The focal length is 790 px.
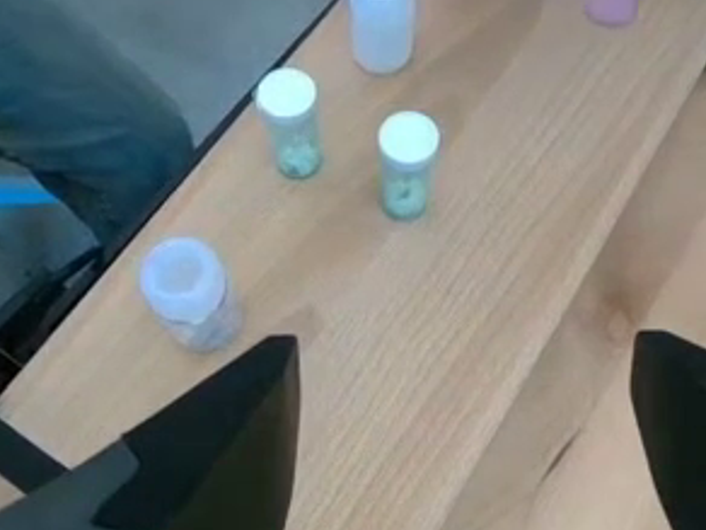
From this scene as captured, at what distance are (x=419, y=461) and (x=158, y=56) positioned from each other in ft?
4.372

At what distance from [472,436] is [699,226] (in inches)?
7.64

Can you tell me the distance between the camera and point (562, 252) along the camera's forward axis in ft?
1.247

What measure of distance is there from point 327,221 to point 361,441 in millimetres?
110

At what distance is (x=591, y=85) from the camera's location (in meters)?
0.416

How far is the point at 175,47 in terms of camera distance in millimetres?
1522

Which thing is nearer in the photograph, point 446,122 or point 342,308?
point 342,308

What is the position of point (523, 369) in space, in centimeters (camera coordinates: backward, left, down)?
(-35.9, -8.0, 4.8)

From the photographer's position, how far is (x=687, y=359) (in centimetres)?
9.2

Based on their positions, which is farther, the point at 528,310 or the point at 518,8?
the point at 518,8

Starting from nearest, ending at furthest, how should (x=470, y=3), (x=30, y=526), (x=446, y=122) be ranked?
(x=30, y=526), (x=446, y=122), (x=470, y=3)

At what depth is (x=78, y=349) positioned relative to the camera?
0.369 metres

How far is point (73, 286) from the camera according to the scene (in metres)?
0.396

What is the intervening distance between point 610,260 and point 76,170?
672 mm

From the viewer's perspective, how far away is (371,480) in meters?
0.342

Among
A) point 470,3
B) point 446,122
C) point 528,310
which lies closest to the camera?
point 528,310

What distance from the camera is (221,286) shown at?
1.070ft

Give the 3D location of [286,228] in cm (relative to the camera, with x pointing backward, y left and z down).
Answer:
(-39.1, 3.2, -1.8)

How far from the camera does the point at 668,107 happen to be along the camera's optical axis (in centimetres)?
40.9

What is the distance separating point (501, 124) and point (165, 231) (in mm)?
182

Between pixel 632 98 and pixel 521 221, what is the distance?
10.1 cm

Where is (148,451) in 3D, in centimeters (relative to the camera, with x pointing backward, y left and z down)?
(-7.2, 1.8, 1.7)
